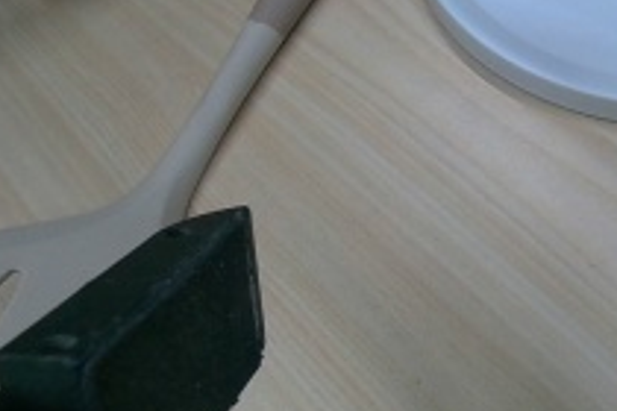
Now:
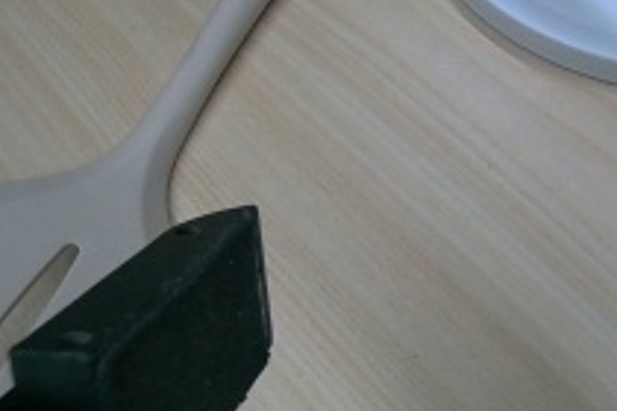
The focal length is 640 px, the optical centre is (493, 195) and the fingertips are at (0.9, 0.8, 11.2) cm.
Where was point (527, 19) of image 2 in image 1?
[519, 60]
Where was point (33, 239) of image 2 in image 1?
[58, 276]
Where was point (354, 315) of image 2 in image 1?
[360, 344]
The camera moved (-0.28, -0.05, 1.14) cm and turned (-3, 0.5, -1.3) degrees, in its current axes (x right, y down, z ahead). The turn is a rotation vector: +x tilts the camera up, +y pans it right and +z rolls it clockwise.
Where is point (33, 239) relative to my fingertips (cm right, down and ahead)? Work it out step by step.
Same point in image 1: (58, 276)
Lens distortion: small
With the camera's turn undone = (58, 276) rotated by (3, -0.5, 1.3) degrees = (51, 233)
Disparity in x = 51 - 33 = 18 px
Pixels from centre = 51 - 493 = -442 px
Depth = (focal length · move right - pixels from centre · move ahead) / disparity = (640 · (-0.28) - (-442) · 1.14) / 18 = (-179.2 - (-503.88)) / 18 = 324.68 / 18 = 18.0 cm
Right of the camera ≈ -13.1 cm
Down from the camera ≈ 1.3 cm
Offset = (right, down, depth) - fingertips = (-13.1, 1.3, 18.0) - (0.9, 0.8, 11.2) = (-14.0, 0.5, 6.8) cm
Between the fingers? no
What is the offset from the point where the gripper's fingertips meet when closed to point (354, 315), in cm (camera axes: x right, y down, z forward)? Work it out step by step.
Same point in image 1: (360, 344)
Lens distortion: small
With the camera's turn undone = (360, 344) rotated by (3, -0.5, 1.3) degrees = (353, 306)
Disparity in y = 306 - 315 = -9 px, too small to triangulate
Depth by eye ≈ 19.3 cm
Right of the camera = (x - centre x) · depth / focal length = (354 - 493) · 19.3 / 640 = -4.2 cm
Down from the camera = (y - centre y) · depth / focal length = (315 - 195) · 19.3 / 640 = 3.6 cm
Offset = (right, down, depth) - fingertips = (-4.2, 3.6, 19.3) - (0.9, 0.8, 11.2) = (-5.1, 2.8, 8.1) cm
Between the fingers? no
